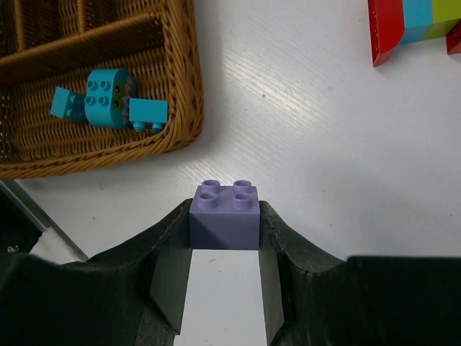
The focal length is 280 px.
width across the purple lego at (223, 212) = 3.0 centimetres
larger camera distance the wicker tray or the purple lego at (223, 212) = The wicker tray
depth at the teal lego at (111, 86) = 28.2 centimetres
